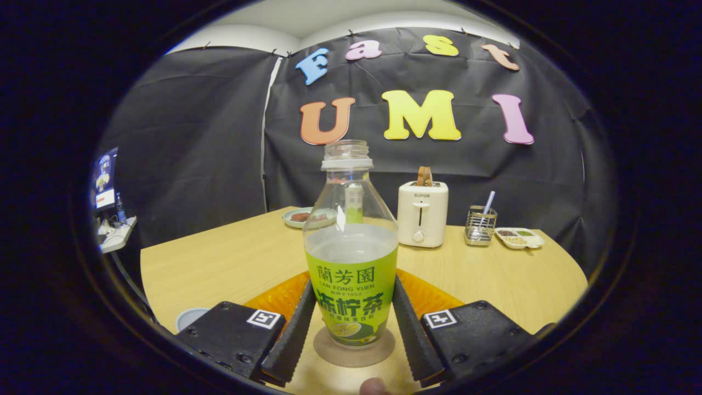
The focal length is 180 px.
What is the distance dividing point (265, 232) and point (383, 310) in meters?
0.50

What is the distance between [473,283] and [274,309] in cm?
32.4

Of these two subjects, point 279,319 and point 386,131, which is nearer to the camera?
point 279,319

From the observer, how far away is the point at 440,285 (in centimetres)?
25.5

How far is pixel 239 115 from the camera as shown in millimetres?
819

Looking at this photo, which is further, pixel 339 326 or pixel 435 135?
pixel 435 135

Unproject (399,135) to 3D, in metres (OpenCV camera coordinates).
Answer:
(0.180, -0.309, 0.673)

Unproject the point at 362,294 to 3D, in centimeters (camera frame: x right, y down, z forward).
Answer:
(0.4, 6.7, 9.6)

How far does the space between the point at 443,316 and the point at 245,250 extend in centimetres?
46.4

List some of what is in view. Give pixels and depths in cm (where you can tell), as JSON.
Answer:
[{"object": "cream toaster", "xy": [423, 214], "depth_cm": 40.0}, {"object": "orange mat", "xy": [275, 299], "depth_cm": 8.6}, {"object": "wooden table", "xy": [230, 258], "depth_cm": 32.7}, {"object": "pale blue cup", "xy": [191, 317]}, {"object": "divided snack dish", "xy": [519, 238]}, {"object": "round brown coaster", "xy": [329, 355]}]

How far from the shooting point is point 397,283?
0.12m

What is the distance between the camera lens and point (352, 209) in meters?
0.10

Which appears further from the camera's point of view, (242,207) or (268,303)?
(242,207)

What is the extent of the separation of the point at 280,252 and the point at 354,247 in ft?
1.17

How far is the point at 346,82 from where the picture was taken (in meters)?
0.72

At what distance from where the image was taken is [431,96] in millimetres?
571

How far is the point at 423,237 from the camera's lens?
0.40 m

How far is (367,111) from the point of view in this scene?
0.70m
